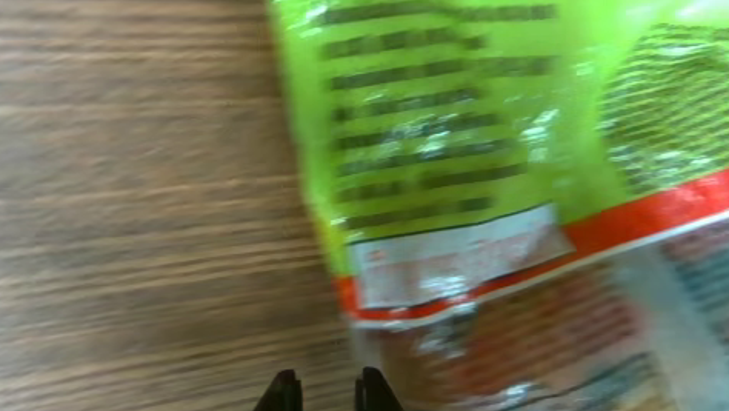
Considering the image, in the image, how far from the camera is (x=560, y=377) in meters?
0.114

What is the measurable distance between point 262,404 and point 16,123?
0.059m

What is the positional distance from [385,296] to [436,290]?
1.0cm

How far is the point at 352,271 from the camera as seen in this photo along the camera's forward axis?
0.090 meters

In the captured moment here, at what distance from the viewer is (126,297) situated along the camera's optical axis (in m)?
0.090

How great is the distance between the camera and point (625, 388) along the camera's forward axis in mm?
121

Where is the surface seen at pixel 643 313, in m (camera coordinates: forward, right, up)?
(0.120, 0.065, -0.025)

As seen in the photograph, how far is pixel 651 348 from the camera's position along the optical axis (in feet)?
0.399

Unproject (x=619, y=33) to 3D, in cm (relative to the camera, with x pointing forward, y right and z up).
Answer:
(10.3, 5.0, 3.4)

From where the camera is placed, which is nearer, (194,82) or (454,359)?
(194,82)

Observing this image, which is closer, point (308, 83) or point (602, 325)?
point (308, 83)

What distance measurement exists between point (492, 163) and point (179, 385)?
3.02 inches

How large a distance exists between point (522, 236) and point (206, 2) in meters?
0.073

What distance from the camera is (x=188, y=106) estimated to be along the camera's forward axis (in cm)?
8.6

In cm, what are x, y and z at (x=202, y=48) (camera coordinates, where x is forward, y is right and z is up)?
(8.4, -2.8, 2.7)

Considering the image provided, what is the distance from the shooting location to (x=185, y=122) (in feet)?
0.283

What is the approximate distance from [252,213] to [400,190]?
1.13 inches

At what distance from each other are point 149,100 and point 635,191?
0.102m

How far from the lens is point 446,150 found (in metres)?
0.094

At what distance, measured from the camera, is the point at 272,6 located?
0.287 feet

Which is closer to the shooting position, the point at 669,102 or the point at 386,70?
the point at 386,70
